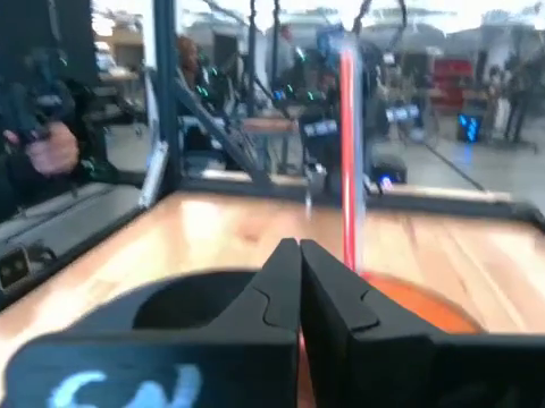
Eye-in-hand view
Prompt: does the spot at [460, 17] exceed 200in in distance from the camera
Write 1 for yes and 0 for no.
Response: 0

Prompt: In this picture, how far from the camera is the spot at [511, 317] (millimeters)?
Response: ~417mm

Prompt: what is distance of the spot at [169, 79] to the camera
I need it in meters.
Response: ~0.686m

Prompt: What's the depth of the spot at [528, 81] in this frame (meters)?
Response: ~3.459m

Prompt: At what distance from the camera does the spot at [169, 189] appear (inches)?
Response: ~29.5in

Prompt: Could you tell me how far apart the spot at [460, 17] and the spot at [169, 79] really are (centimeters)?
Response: ~368.3cm

